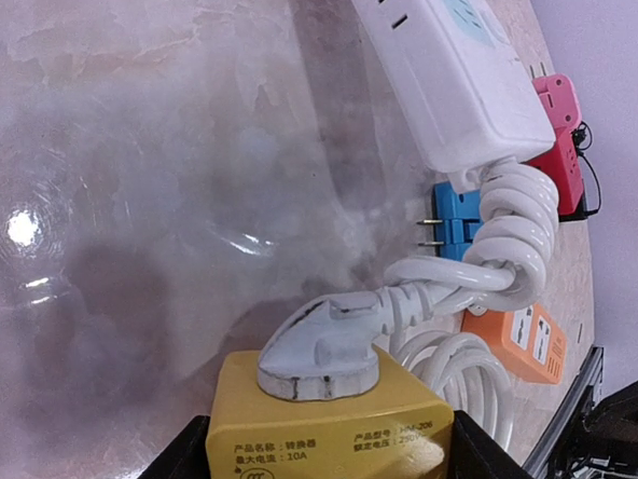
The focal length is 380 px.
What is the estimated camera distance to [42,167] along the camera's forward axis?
0.336 feet

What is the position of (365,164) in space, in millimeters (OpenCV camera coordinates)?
(24, -39, 193)

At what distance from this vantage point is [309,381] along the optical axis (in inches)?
3.40

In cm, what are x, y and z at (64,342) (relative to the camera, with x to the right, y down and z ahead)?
(-8.4, 3.4, 10.3)

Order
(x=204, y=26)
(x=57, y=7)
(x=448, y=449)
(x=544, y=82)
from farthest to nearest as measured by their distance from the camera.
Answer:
(x=544, y=82)
(x=204, y=26)
(x=57, y=7)
(x=448, y=449)

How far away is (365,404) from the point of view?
8.4 cm

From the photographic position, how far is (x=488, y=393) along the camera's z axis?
0.441ft

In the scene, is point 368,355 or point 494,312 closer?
point 368,355

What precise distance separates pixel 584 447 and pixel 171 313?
1.887ft

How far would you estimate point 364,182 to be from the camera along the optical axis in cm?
19.1

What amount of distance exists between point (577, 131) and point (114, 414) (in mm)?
510

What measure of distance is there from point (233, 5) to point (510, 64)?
0.414 ft

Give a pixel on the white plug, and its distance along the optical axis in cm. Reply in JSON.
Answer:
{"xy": [318, 346], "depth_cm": 9.2}

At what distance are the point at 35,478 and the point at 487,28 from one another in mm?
250

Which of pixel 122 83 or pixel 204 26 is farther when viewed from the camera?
pixel 204 26

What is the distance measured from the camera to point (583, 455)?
1.302 feet

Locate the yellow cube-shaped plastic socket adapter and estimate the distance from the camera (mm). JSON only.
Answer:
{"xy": [329, 427], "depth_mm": 77}

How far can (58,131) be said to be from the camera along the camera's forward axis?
10.6cm

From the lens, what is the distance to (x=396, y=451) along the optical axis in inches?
3.12
